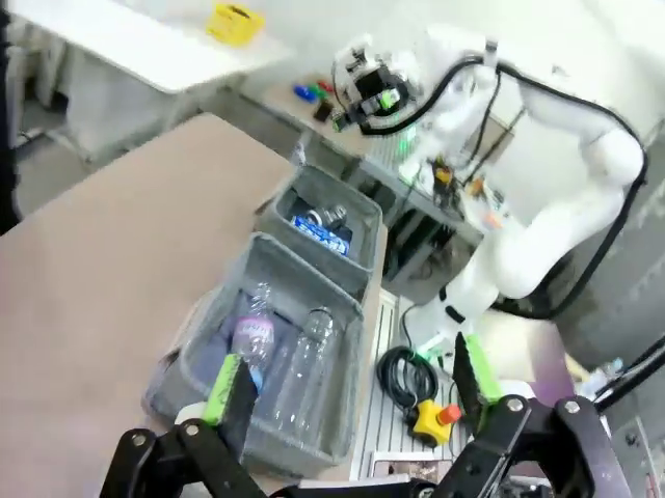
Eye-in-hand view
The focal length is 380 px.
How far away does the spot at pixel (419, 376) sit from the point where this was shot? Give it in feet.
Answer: 2.8 ft
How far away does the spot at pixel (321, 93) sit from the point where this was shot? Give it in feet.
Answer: 7.2 ft
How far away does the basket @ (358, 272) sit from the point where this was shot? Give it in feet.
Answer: 2.2 ft
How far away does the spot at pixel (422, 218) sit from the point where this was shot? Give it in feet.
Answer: 7.7 ft
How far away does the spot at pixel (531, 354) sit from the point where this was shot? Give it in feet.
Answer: 3.3 ft
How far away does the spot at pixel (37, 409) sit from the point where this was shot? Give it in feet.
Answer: 1.0 ft
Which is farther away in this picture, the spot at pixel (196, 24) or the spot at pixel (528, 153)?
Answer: the spot at pixel (528, 153)
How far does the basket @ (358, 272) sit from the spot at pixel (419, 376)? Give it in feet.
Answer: 1.2 ft
